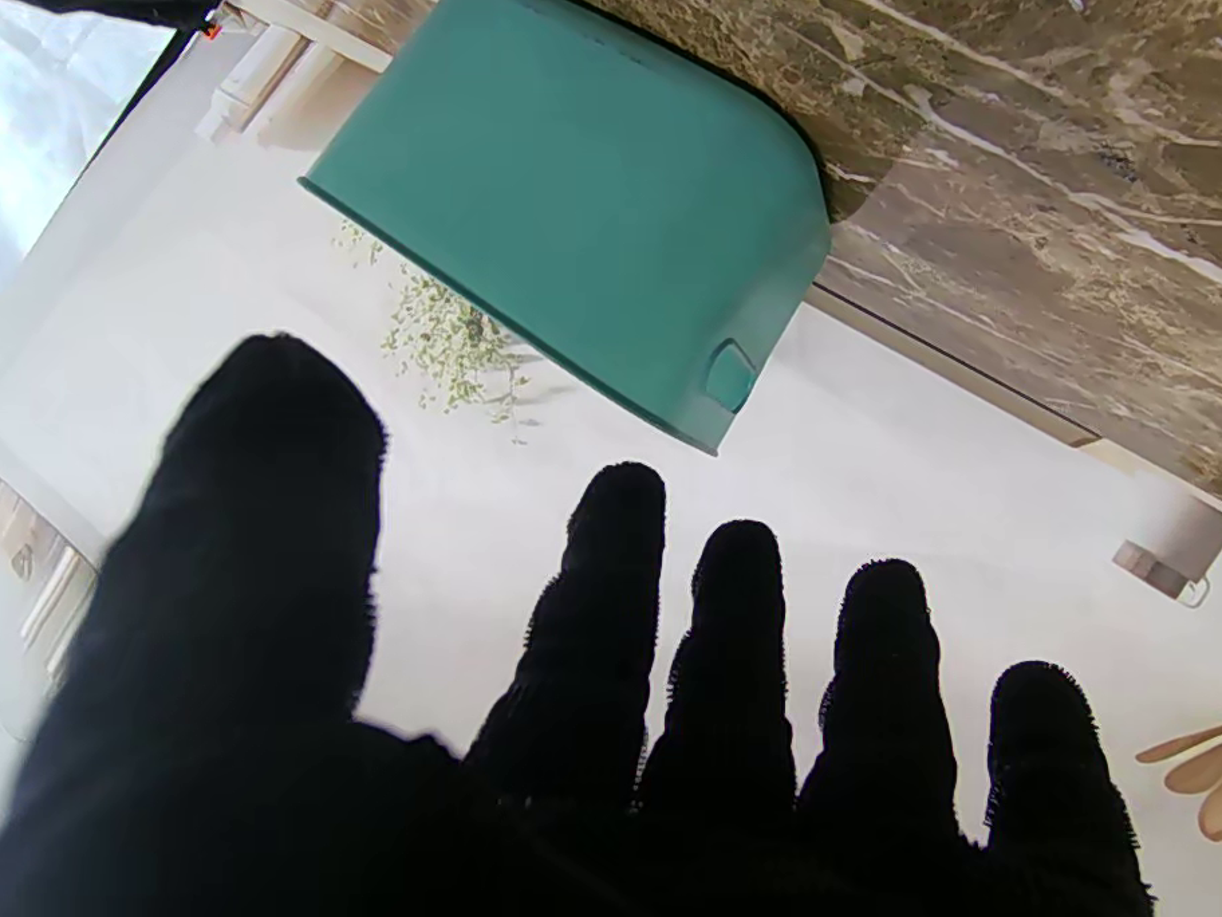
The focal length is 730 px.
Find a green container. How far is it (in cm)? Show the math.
Location: (570, 170)
Edges: (503, 323), (680, 57)
Apparent span = sqrt((680 - 503)^2 + (323 - 57)^2) = 320 px
Physical span: about 14.5 cm
Distance = focal length * physical span / apparent span = 730 * 14.5 / 320 = 33.1 cm
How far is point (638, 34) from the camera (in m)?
0.340
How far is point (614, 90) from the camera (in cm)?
33.3
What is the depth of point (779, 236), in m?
0.342
